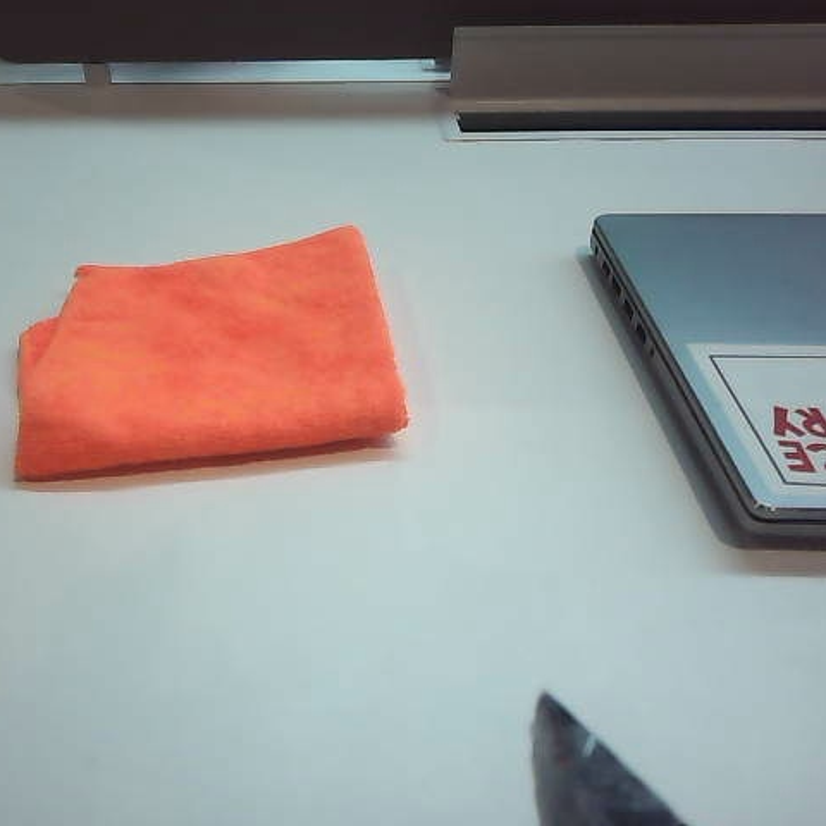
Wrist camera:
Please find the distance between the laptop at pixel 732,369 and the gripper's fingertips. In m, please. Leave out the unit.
0.293

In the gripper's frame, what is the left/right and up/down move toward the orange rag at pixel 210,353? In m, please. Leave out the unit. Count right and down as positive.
-0.033, 0.066

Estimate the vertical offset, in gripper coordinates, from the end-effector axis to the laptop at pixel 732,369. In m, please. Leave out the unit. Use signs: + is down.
0.058

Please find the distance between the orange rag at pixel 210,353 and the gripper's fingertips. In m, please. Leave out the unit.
0.265

